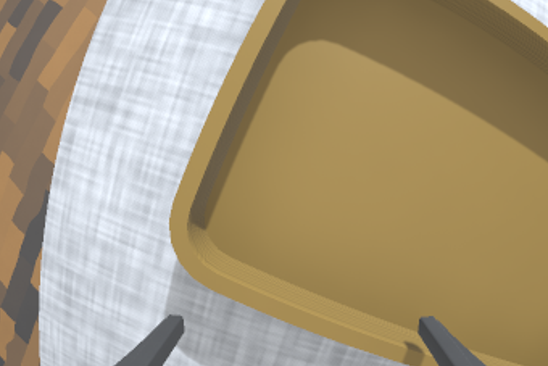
In the gripper frame, how far must I translate up or down so I'm aligned with the tray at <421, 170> in centimetres? up: 6.4 cm
After going 6.5 cm forward, am I still short of the tray? (Y/N) N
How far forward until the jaws are level with the spot at <353, 286> in centimetres? 2.6 cm
In which direction and by how much should the end effector translate sideways to align with the tray in centimetres? right: 5.6 cm
Gripper needs to face the spot at <353, 286>. What's the shift across and up/down in centimetres? right: 2.5 cm; up: 0.9 cm
